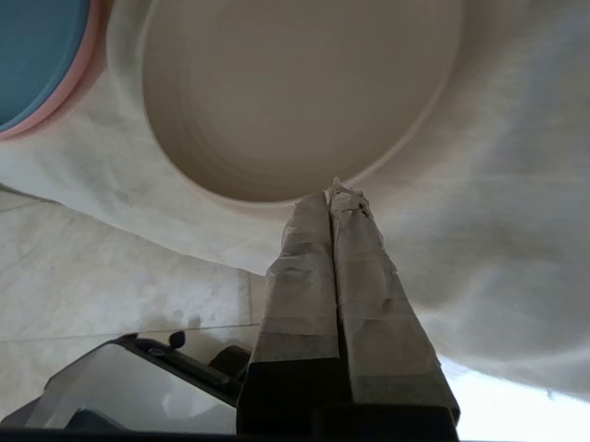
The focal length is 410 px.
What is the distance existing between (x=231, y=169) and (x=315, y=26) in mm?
101

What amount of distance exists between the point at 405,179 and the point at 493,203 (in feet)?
0.146

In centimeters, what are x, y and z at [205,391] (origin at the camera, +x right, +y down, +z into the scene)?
(-11.0, 21.0, 49.4)

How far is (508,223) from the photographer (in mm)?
196

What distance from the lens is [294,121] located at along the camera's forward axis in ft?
0.798

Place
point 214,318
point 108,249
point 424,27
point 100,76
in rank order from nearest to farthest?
point 424,27 < point 100,76 < point 214,318 < point 108,249

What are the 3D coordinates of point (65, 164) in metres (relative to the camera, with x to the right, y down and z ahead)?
(-0.178, -0.044, 0.313)

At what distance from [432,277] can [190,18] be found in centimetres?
23.1

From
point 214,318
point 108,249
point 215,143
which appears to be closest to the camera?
point 215,143

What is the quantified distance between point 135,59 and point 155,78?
32 millimetres

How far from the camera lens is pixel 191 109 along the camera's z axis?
10.58 inches

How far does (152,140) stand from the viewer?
0.907 feet

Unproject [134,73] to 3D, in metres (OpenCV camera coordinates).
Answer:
(-0.114, -0.105, 0.287)

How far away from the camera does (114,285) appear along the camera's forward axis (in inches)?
35.61

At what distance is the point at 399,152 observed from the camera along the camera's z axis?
0.216 metres

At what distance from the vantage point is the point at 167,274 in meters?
0.851

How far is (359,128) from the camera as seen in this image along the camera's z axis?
22.7 cm

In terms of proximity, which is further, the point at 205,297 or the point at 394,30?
the point at 205,297

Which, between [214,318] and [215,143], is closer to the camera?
[215,143]

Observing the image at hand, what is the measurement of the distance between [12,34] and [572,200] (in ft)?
1.393

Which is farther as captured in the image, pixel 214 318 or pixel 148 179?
pixel 214 318

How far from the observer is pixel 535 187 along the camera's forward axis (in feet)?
0.623

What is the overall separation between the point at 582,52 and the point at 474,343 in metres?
0.154
